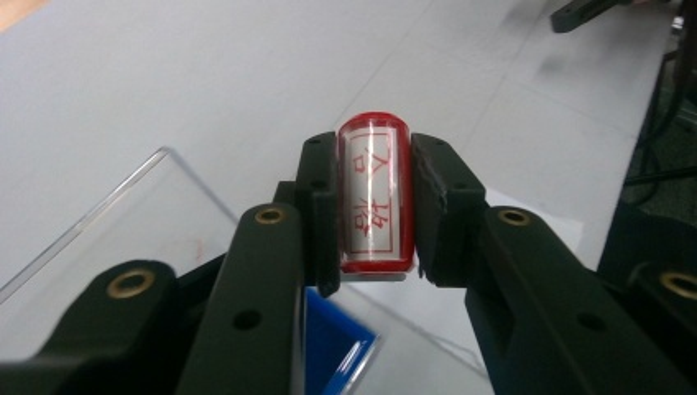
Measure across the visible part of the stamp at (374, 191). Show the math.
True size ≈ 4.8 cm
Opposite edges: (372, 112), (377, 273)
Apparent size = √((377 − 372)² + (273 − 112)²) = 161 px
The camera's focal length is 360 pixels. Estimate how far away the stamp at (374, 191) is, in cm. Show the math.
Distance from the camera = focal length × true size / apparent size = 360 × 4.8 / 161 = 10.7 cm
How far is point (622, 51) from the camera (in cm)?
31.1
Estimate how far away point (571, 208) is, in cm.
24.1
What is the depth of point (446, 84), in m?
0.288
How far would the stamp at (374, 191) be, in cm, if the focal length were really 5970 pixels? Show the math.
Distance from the camera = focal length × true size / apparent size = 5970 × 4.8 / 161 = 178.0 cm
